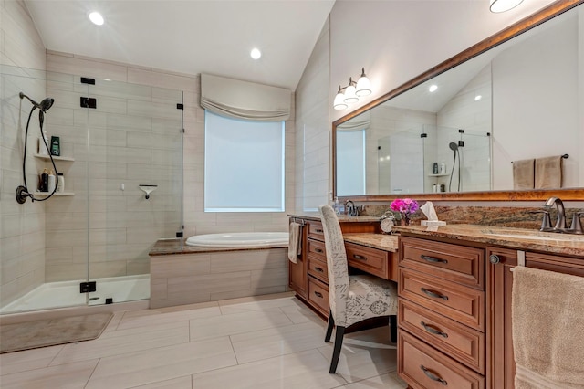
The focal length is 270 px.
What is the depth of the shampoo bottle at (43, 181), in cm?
287.7
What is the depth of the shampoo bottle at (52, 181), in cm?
289.5
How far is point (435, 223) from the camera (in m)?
1.741
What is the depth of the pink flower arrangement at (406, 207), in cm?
194.9
